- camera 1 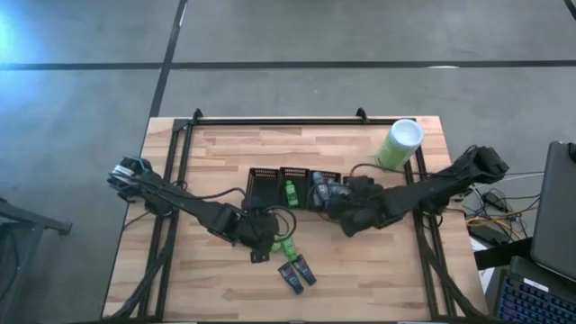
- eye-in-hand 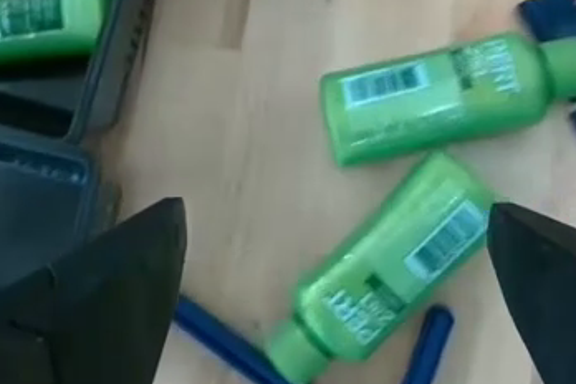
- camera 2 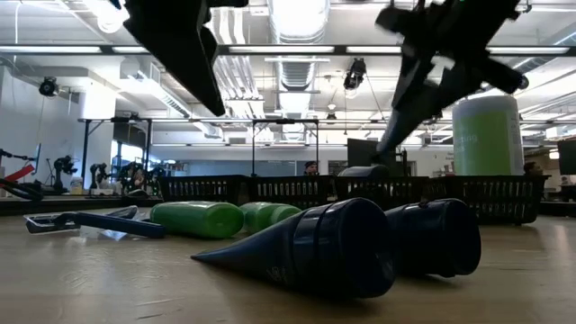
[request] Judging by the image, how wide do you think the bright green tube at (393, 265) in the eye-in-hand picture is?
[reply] 34mm.
